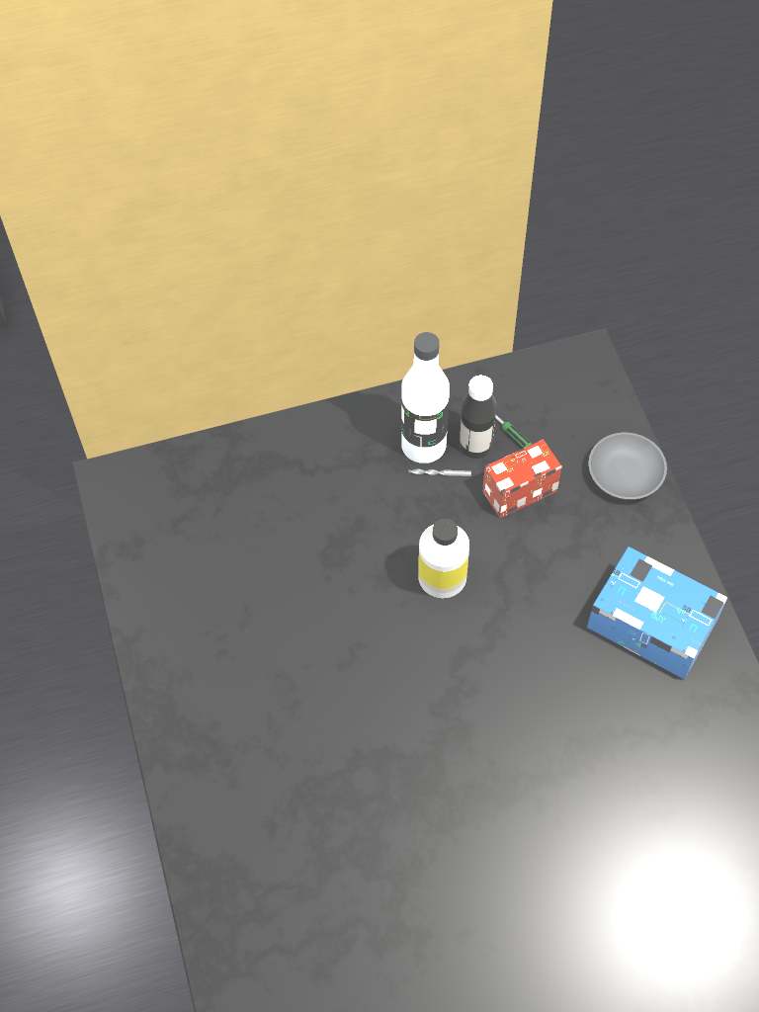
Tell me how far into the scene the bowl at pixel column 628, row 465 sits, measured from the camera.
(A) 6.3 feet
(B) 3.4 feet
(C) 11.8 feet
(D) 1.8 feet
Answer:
A
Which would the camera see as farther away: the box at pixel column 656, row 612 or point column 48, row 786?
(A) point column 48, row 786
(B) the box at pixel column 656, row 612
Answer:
A
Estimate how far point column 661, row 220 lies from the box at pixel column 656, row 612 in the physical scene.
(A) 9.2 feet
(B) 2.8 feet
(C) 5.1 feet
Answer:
C
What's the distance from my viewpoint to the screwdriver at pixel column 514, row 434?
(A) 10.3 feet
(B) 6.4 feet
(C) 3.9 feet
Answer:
B
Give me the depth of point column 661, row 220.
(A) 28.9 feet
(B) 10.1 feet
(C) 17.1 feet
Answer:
B
